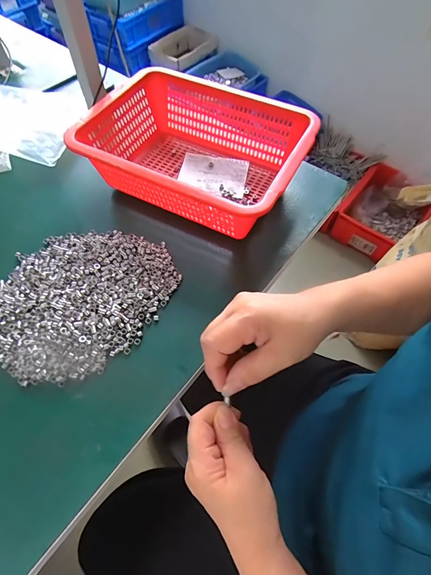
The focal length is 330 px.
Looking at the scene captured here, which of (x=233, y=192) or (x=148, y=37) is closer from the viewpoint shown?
(x=233, y=192)

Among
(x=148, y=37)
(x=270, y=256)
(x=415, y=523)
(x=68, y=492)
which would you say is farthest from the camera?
(x=148, y=37)

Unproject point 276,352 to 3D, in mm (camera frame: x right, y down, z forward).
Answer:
(51, 54, 271)

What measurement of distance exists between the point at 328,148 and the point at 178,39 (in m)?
1.07

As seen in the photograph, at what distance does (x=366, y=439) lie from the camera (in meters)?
0.26

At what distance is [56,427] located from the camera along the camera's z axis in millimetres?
351

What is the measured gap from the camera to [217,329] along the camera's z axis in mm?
273

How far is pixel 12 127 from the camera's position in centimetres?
55.4

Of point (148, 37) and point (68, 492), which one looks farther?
point (148, 37)

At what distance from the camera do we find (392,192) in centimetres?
152.5

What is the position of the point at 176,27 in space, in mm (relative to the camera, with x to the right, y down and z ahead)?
(-215, -1442, 1814)

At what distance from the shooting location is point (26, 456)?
1.115ft

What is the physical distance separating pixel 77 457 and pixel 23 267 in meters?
0.26

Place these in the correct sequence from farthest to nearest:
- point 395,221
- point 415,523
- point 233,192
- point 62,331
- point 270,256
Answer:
point 395,221 > point 233,192 > point 270,256 > point 62,331 > point 415,523

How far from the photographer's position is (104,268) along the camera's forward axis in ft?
1.45

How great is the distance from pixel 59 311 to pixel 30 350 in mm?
55

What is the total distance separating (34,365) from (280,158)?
0.46 meters

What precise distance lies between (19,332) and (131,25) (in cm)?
179.4

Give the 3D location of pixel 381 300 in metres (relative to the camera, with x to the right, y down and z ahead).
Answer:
(0.166, 0.013, 0.327)

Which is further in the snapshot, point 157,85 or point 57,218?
point 157,85

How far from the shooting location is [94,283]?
429 mm

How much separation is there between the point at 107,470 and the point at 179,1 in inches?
85.72

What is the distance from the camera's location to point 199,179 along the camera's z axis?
1.766ft
